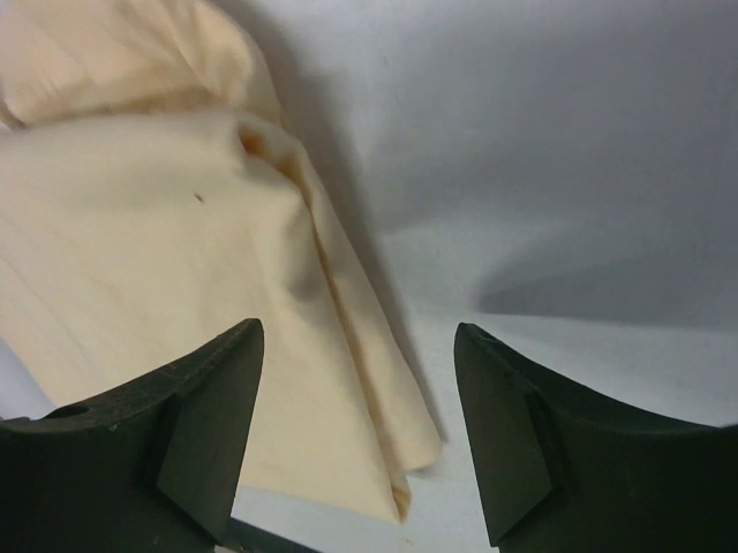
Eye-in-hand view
> What is the distance between the camera and the spot at (486, 350)?
I'd say 11.5 cm.
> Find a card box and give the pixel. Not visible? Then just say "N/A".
N/A
> Would you say the spot at (442, 62) lies more than 20 cm from where the camera is?
nope
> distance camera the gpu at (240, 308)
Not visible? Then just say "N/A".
N/A
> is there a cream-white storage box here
nope
